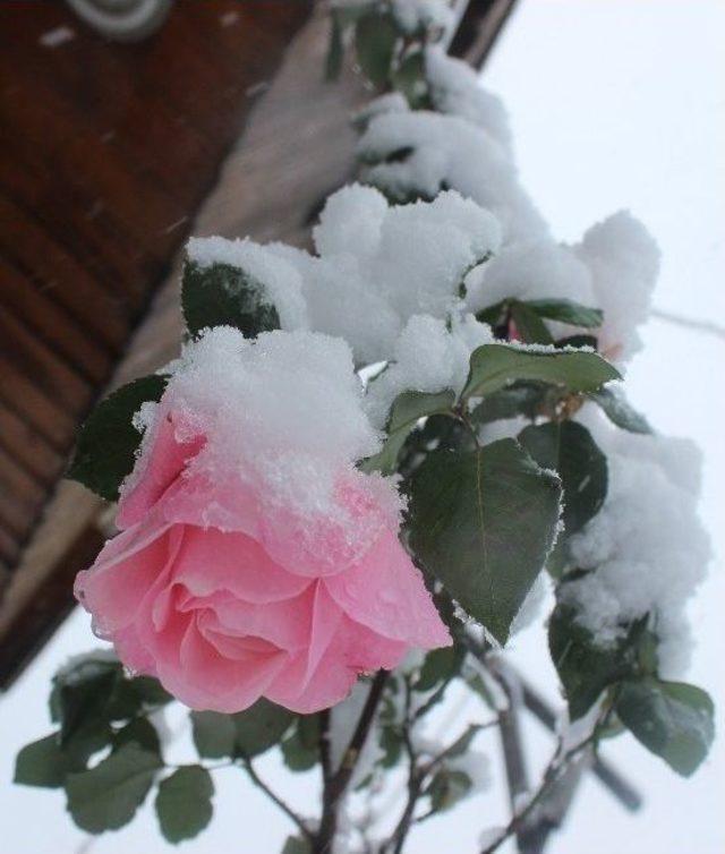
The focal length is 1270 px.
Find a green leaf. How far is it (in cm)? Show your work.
Location: (484, 528)
Edge pixels: (477, 451), (500, 641)
Span in pixels = √((500 - 477)² + (641 - 451)²) = 191 px
Real span ≈ 5.0 cm
Depth = focal length · real span / span in pixels = 1270 · 5.0 / 191 = 33.2 cm
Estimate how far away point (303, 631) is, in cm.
30.2
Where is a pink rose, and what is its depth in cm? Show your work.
Location: (252, 581)
Edge pixels: (105, 547), (449, 635)
Span in pixels = √((449 - 105)² + (635 - 547)²) = 355 px
Real span ≈ 8.5 cm
Depth = focal length · real span / span in pixels = 1270 · 8.5 / 355 = 30.4 cm
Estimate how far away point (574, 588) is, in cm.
44.6
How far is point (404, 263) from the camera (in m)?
0.384
